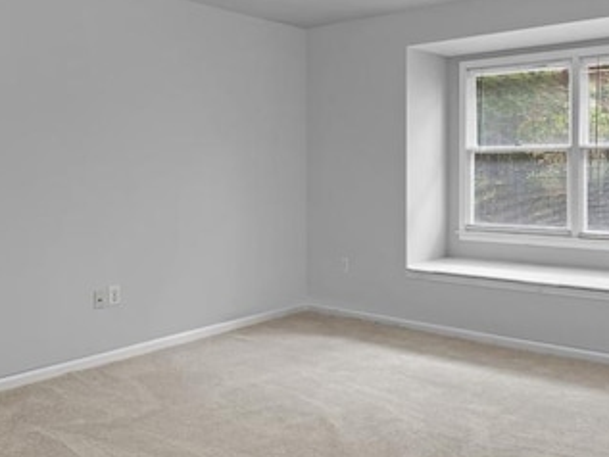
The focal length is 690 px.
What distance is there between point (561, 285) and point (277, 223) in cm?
237

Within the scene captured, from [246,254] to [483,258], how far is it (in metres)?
1.92

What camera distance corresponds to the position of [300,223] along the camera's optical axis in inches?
236

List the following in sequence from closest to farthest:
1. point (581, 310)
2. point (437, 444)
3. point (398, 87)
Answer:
point (437, 444), point (581, 310), point (398, 87)

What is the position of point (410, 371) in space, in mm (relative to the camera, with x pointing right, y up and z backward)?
(661, -872, -4282)

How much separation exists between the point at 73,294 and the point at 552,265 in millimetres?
3412

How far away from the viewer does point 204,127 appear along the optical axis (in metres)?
5.15

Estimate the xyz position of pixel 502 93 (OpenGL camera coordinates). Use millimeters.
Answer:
(1641, 1122, -5495)

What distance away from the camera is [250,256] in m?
5.59

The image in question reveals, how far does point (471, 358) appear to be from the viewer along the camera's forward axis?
452 centimetres

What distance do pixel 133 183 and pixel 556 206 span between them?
3156 millimetres

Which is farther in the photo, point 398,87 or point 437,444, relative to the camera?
point 398,87

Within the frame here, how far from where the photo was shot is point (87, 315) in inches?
181

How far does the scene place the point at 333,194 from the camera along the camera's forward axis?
5825 millimetres

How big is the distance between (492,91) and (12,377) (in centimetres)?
401

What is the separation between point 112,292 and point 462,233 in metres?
2.80

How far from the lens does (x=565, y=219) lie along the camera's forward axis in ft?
17.1

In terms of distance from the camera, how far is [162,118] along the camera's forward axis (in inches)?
192

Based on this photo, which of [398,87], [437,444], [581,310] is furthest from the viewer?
[398,87]

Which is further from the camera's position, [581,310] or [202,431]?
[581,310]

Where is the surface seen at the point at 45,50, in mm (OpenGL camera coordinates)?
(-1543, 1078, -4243)

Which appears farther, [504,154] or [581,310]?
[504,154]

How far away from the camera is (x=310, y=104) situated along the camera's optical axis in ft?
19.4
